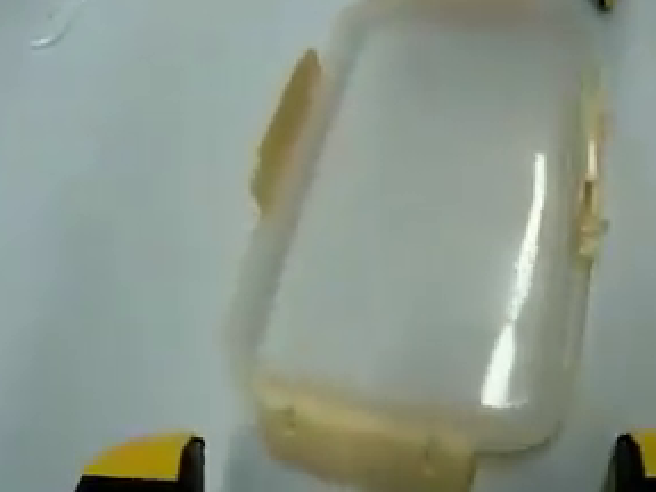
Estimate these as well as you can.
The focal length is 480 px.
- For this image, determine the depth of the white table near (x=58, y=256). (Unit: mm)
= 226
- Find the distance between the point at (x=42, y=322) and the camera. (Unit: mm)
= 213
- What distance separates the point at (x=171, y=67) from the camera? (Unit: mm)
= 252
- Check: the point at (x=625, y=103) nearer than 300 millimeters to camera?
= yes
